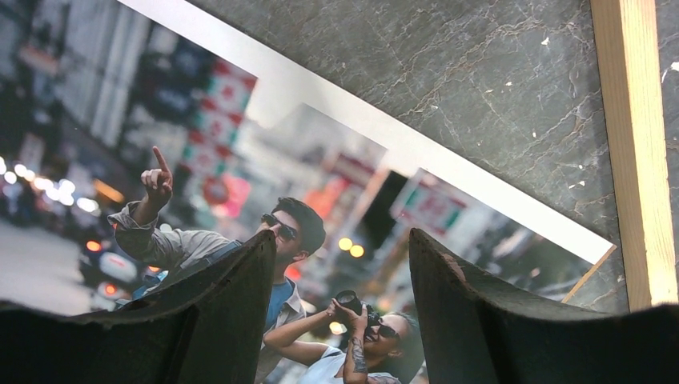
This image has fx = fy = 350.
Input: which of the spot at pixel [221, 286] and the spot at pixel [110, 245] does the camera see from farther away
Output: the spot at pixel [110, 245]
Input: depth from camera for the spot at pixel [443, 324]
Output: 0.097 metres
Input: Straight-line distance, the spot at pixel [221, 286] to the spot at pixel [443, 324]?
Output: 0.061 metres
Input: Ranking the spot at pixel [283, 266] and the spot at pixel [174, 100] by distance from the camera, which comes out farther?
Output: the spot at pixel [283, 266]
